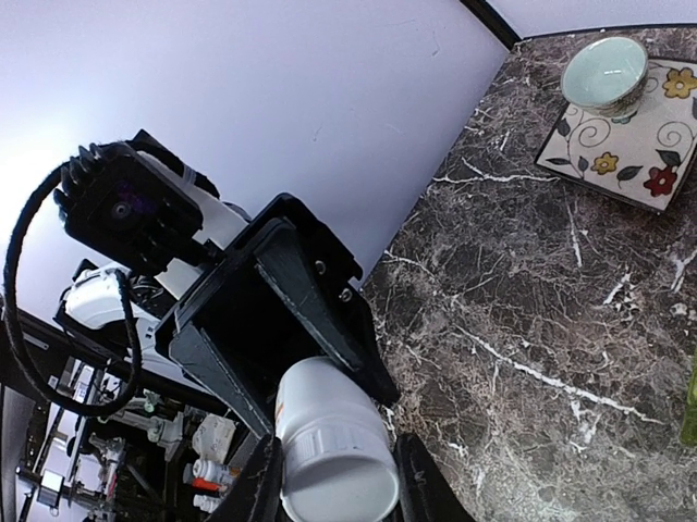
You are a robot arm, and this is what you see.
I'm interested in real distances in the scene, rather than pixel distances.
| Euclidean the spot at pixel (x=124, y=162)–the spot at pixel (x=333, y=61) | 59.0 centimeters |
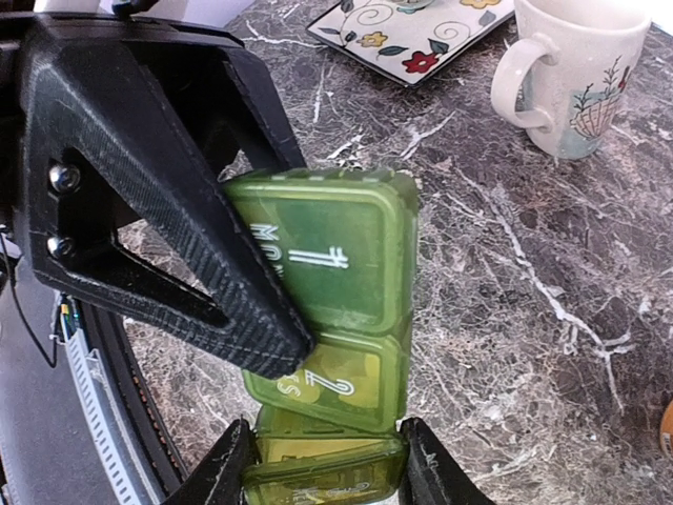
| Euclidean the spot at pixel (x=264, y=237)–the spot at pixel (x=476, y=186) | 24.9 centimeters |
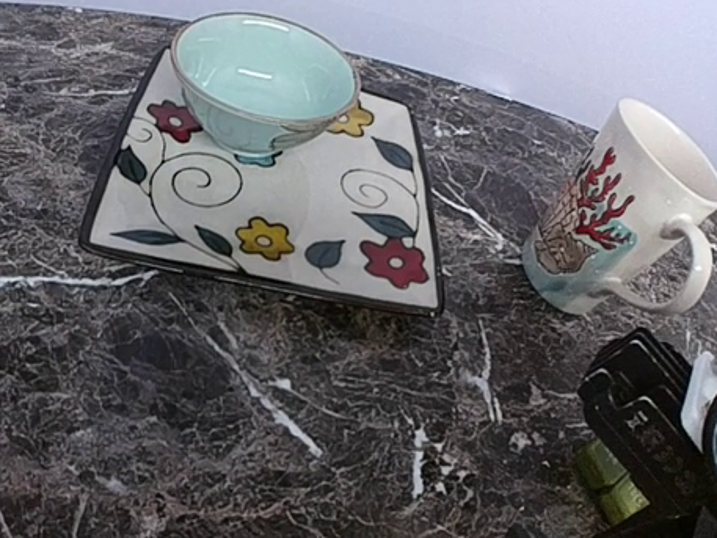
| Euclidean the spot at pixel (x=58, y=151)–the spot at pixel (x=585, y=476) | 38.8 centimeters |
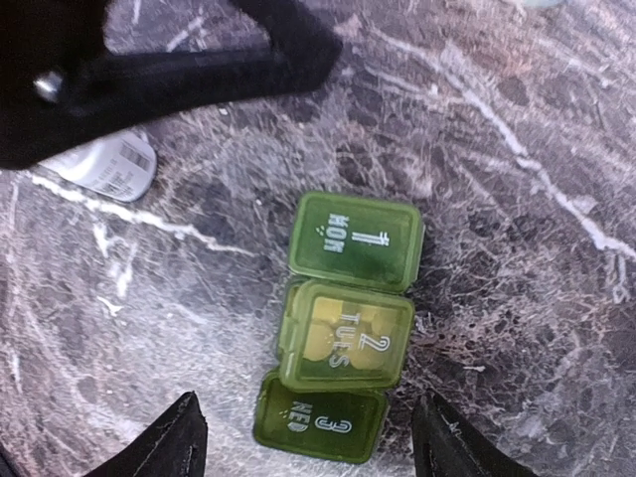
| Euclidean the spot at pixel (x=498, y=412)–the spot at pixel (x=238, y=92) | 14.1 centimeters |
